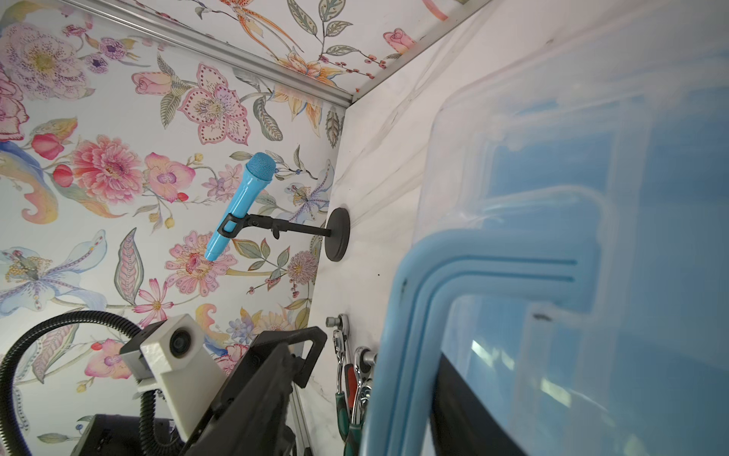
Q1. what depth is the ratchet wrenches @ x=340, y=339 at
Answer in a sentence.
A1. The camera sees the ratchet wrenches @ x=340, y=339 at a depth of 0.438m.

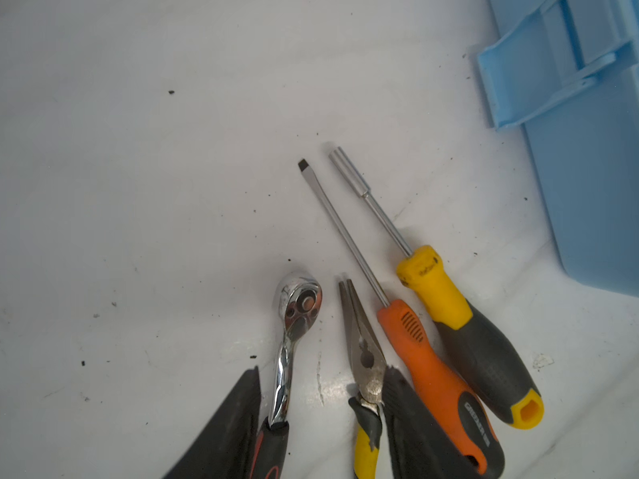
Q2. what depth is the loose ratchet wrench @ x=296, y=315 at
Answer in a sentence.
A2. The camera sees the loose ratchet wrench @ x=296, y=315 at a depth of 0.153m.

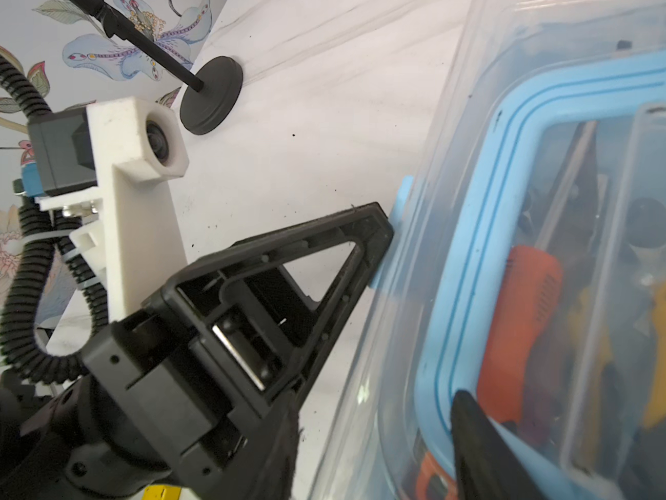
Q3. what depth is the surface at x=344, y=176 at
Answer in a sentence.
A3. The camera sees the surface at x=344, y=176 at a depth of 0.316m.

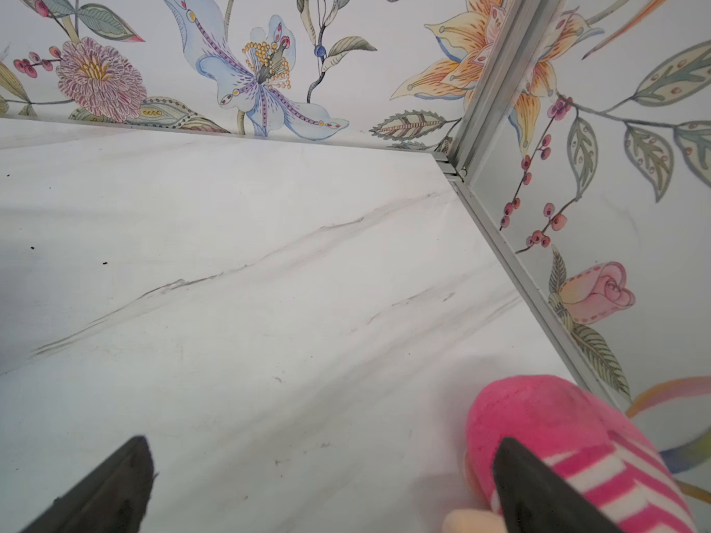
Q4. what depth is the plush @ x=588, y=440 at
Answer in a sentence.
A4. The camera sees the plush @ x=588, y=440 at a depth of 0.163m.

